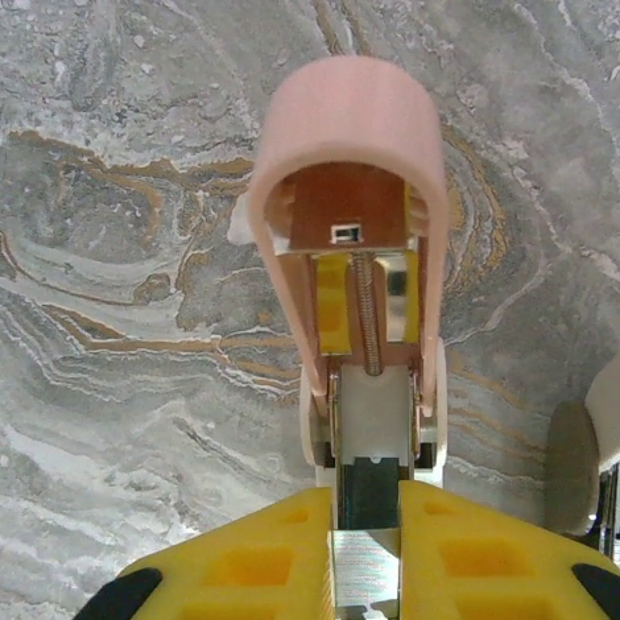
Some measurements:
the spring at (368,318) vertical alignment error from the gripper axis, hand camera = up: 3.7 centimeters
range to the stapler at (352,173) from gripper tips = 6.2 centimeters
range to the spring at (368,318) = 8.1 centimeters
